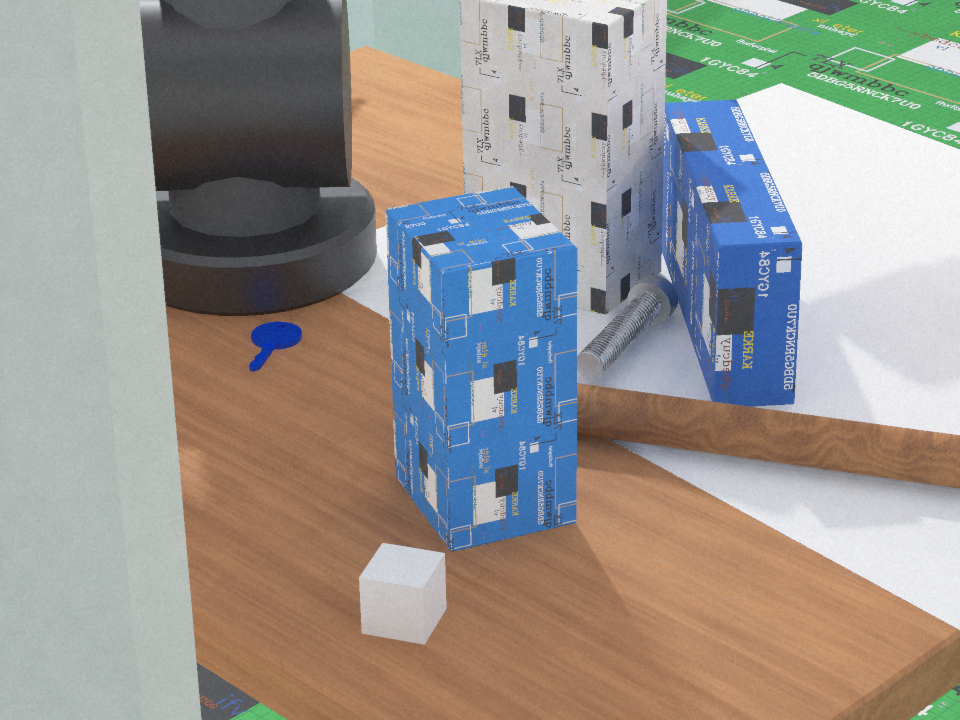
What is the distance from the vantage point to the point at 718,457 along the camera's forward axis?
1164mm

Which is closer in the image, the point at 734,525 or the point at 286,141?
the point at 734,525

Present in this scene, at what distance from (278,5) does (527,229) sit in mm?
280

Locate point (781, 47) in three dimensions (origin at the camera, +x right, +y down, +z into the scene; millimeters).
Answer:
(456, -473, 3664)

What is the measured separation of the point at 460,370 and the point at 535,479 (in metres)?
0.073

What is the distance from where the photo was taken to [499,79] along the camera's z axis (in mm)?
1271

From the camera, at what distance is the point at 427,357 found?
1.070 meters

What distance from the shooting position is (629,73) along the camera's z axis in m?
1.253

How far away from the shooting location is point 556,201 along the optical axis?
1284 millimetres

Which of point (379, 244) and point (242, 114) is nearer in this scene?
point (242, 114)

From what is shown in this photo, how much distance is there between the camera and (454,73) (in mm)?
3094

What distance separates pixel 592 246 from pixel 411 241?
0.241 meters

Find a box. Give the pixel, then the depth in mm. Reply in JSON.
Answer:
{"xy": [483, 365], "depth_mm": 1056}

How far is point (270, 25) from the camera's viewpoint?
127.1 centimetres

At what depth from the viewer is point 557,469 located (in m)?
1.096

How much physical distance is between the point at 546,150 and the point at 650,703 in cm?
38.0

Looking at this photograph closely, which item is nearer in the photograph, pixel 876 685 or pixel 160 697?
pixel 160 697

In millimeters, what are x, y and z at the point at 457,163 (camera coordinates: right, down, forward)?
(-14, -120, 1484)
